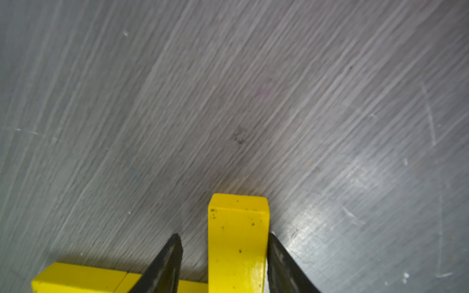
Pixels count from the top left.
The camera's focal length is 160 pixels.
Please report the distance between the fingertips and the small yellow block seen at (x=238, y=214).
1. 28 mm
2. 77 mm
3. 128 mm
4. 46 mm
1
